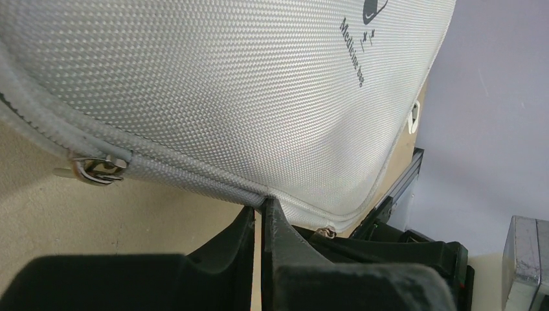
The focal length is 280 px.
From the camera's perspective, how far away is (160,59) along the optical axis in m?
0.089

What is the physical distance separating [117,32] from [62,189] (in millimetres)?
112

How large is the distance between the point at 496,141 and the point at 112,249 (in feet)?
2.402

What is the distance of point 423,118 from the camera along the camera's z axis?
2.279ft

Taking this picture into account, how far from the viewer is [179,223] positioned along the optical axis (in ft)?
0.701

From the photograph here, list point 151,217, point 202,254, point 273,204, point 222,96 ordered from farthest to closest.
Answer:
point 151,217 > point 273,204 > point 222,96 > point 202,254

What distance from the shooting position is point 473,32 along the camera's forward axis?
1.782ft

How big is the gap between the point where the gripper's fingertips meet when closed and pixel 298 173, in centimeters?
2.5

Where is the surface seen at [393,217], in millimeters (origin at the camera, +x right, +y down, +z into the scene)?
(293, 151, 709)

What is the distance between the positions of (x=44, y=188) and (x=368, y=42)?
192 millimetres

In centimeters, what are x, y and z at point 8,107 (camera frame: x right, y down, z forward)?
(-6.9, -1.3, 7.0)

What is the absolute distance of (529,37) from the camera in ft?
1.620

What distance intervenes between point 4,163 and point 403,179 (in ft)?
2.318

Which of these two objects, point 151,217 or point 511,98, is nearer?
point 151,217

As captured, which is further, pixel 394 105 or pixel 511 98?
pixel 511 98

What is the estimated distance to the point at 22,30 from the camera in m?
0.071

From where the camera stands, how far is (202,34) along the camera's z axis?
9.4 centimetres

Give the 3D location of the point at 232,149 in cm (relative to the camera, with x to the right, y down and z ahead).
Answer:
(-1.9, -0.3, 11.7)

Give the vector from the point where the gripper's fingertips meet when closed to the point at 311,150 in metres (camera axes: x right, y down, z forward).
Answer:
(0.026, -0.029, 0.006)

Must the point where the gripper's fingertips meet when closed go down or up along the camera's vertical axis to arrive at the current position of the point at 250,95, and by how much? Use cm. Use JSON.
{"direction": "up", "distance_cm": 5.1}

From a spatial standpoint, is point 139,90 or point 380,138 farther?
point 380,138

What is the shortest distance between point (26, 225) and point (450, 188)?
829 mm

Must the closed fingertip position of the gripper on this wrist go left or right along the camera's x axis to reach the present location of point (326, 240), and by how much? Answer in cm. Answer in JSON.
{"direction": "right", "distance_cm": 4.5}

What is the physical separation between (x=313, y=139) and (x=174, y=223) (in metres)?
0.129

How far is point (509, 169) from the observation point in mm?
612

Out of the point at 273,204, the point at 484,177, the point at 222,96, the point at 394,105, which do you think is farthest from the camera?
the point at 484,177

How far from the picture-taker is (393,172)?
613 millimetres
